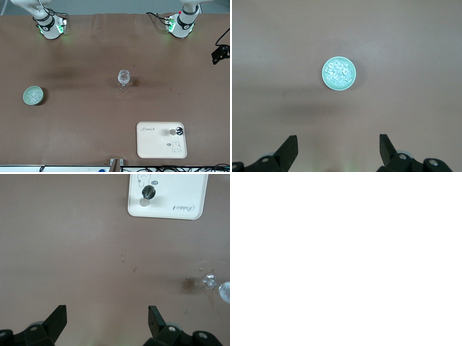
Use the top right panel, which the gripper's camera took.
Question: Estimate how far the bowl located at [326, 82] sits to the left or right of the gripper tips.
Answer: 71 millimetres to the left

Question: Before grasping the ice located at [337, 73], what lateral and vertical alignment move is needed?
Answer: 27 millimetres to the left; 66 millimetres up

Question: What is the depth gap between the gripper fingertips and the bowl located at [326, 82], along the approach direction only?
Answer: roughly 410 millimetres

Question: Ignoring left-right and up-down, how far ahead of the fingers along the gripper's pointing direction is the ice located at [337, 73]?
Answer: roughly 425 millimetres

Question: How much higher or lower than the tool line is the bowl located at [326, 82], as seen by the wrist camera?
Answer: 30 millimetres up

